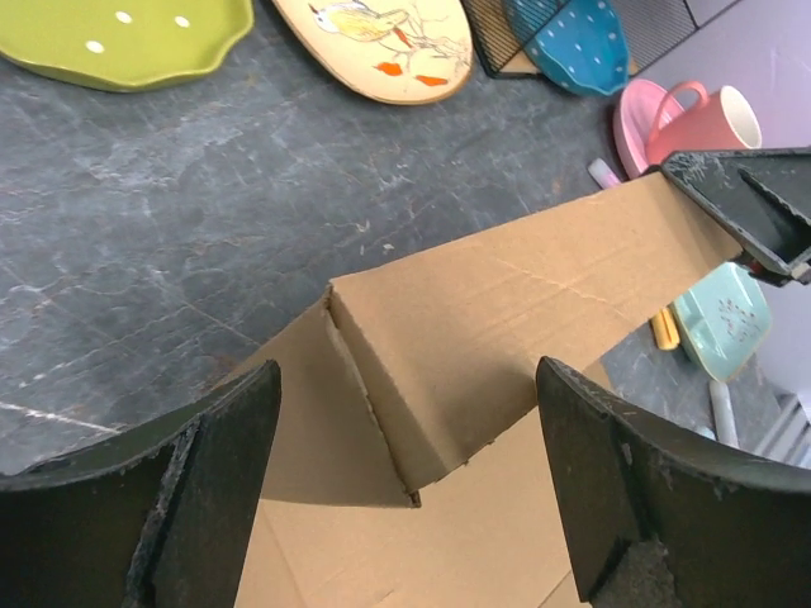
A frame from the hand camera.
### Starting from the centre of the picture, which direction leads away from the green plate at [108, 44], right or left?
right

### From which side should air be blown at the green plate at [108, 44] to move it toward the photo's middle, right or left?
left

